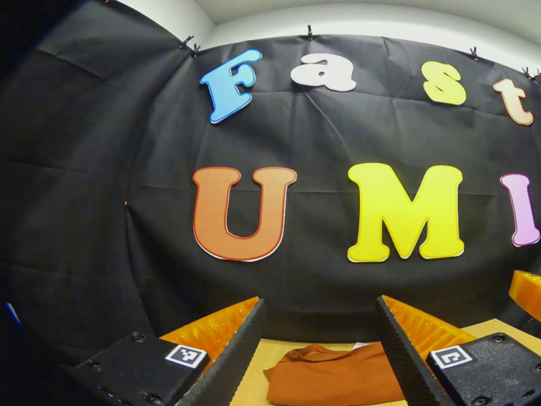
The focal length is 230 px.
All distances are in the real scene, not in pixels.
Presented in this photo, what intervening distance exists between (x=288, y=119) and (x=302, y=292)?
508mm

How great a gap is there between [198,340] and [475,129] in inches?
28.93

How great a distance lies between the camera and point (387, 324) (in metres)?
0.096

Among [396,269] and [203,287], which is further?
[203,287]

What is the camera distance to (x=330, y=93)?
1.836 ft

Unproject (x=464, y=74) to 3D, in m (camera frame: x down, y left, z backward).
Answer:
(-0.502, -0.586, -0.427)

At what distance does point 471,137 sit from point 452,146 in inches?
3.30

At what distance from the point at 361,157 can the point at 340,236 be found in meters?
0.223

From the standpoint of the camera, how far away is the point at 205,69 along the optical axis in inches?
28.30

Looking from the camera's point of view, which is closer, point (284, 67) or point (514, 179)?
point (514, 179)

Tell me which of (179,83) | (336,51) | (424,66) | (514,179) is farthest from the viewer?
(179,83)

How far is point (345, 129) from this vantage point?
1.743 feet

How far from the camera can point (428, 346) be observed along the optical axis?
0.060 meters

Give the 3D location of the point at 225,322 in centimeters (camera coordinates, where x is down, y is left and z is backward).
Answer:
(7.1, 2.8, -10.6)

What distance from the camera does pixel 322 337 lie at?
1.636ft

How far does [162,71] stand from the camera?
0.696 metres

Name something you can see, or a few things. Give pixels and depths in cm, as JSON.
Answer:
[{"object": "rust-orange garment", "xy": [335, 377], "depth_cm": 36.5}]

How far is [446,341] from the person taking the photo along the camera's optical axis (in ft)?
0.190
